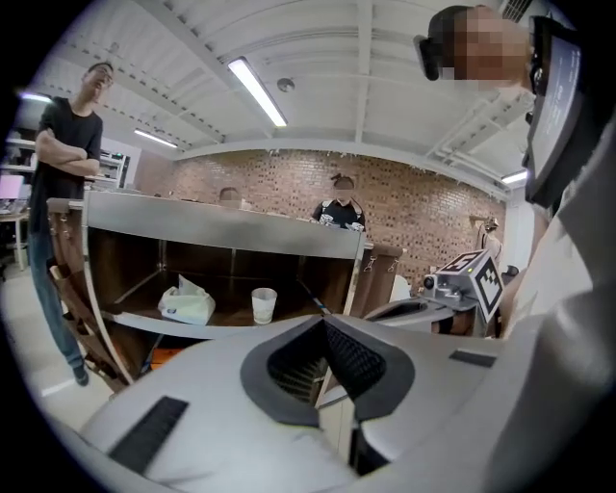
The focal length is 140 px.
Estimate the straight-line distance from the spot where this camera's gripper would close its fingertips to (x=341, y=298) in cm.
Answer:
35.7

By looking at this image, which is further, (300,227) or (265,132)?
(265,132)

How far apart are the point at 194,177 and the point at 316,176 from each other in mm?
2763

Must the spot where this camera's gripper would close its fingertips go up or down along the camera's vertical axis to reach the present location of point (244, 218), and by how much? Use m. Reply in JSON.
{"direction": "up", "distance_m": 0.100}

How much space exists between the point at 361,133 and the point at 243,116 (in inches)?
72.91

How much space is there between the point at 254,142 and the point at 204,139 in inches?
51.64

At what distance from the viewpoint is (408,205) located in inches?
75.29

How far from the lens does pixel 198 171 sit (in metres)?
2.504

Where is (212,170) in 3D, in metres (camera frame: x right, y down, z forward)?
(-2.126, -1.484, 2.444)

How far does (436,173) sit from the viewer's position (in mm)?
1766

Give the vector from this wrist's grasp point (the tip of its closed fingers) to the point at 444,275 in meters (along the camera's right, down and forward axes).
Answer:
(0.166, -0.008, 0.046)

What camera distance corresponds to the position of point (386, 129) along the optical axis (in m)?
1.652

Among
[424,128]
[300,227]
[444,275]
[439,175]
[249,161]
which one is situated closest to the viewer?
[444,275]

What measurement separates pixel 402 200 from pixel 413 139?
97.9 centimetres

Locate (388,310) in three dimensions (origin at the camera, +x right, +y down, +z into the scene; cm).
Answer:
(9.4, 8.7, 16.5)

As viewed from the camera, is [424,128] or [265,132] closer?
[424,128]

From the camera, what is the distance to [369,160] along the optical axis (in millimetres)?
1975

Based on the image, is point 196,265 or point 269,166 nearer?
point 196,265

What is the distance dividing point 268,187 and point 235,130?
4.671ft

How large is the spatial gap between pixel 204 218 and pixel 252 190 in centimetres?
243.8

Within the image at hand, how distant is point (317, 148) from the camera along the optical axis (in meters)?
2.060

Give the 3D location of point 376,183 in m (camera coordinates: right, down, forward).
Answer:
(0.915, -0.885, 1.982)

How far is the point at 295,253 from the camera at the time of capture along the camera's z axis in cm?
30.6

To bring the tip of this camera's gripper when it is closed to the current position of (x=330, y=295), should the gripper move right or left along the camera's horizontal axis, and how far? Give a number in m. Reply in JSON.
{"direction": "right", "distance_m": 0.047}

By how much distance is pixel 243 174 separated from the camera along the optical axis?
2.334m

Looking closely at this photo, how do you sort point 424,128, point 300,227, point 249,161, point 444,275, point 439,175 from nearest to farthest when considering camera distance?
point 444,275 < point 300,227 < point 424,128 < point 439,175 < point 249,161

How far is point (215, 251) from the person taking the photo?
568mm
